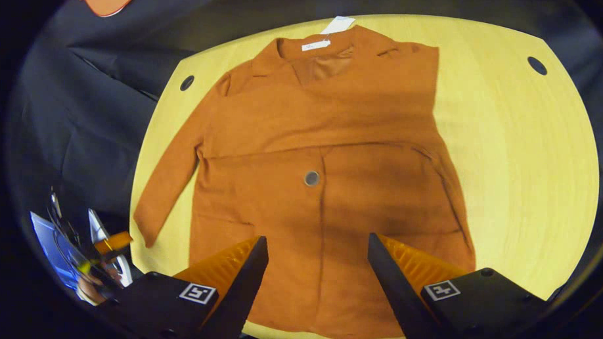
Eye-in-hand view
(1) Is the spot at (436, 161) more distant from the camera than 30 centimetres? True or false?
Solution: False
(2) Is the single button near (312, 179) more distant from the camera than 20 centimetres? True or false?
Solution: True
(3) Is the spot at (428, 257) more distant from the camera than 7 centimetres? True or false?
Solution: True
